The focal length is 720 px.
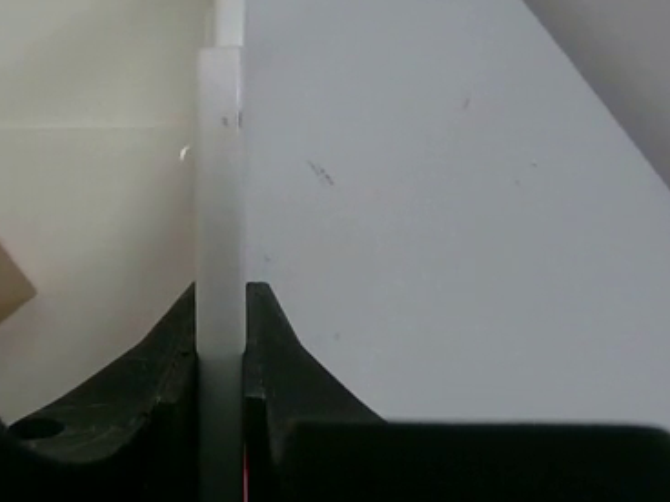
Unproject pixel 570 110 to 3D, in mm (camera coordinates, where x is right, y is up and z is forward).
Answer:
(152, 92, 478)

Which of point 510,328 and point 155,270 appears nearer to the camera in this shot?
point 155,270

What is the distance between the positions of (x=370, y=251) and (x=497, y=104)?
0.15m

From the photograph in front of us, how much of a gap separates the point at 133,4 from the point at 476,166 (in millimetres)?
263

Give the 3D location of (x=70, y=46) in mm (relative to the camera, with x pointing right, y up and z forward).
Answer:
(-73, 57, 188)

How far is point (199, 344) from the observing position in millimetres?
103

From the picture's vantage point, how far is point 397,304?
0.35 meters

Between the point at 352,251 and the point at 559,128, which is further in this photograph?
the point at 559,128

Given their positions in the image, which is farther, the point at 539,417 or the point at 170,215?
the point at 539,417

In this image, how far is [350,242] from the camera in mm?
350

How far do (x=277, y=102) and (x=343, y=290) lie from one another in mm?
99

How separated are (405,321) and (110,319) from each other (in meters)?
0.19

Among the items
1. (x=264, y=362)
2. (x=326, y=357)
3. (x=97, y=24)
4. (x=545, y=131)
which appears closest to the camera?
(x=264, y=362)

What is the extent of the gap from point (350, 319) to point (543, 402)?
11.8cm

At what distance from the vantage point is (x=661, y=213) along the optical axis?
0.49 m

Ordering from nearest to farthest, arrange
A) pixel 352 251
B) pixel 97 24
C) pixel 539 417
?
pixel 97 24, pixel 352 251, pixel 539 417

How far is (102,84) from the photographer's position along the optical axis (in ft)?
0.62

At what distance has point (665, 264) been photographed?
0.47 meters

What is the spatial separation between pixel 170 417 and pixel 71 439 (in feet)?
0.04

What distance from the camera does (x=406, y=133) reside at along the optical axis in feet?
1.29

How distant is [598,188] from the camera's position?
0.46 metres

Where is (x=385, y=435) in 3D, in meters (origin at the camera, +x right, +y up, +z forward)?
(0.002, -0.009, 0.035)

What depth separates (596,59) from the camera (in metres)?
0.51
